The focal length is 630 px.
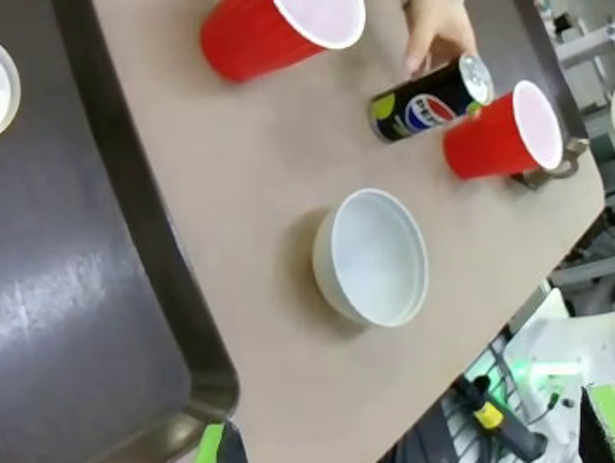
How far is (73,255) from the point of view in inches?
15.03

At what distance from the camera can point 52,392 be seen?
1.152 feet

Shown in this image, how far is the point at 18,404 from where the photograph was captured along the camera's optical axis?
13.07 inches

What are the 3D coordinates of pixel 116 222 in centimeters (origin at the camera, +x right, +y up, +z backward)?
(-12.9, 0.4, -41.1)

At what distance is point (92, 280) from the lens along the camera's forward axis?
0.388 m

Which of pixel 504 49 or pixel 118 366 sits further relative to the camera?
pixel 504 49

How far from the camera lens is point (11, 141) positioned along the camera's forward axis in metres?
0.359

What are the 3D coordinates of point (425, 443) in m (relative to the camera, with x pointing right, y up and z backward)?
(0.174, -0.325, -0.914)

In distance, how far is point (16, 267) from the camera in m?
0.350

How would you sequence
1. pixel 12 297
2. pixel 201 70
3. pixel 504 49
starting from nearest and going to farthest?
pixel 12 297
pixel 201 70
pixel 504 49

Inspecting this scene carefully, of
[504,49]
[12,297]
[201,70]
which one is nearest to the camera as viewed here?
[12,297]

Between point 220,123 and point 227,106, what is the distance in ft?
0.054

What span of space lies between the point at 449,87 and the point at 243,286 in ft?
0.801

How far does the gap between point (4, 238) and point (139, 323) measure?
108mm

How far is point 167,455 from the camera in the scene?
1.309 ft

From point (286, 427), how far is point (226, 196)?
0.188 metres

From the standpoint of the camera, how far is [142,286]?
418 millimetres

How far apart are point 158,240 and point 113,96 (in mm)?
98

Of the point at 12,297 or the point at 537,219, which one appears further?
the point at 537,219

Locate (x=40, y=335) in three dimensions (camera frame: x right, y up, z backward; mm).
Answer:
(-161, -64, -354)

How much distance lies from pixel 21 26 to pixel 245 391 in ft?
0.990

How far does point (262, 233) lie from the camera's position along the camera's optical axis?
1.675ft

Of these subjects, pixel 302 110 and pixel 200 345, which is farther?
pixel 302 110
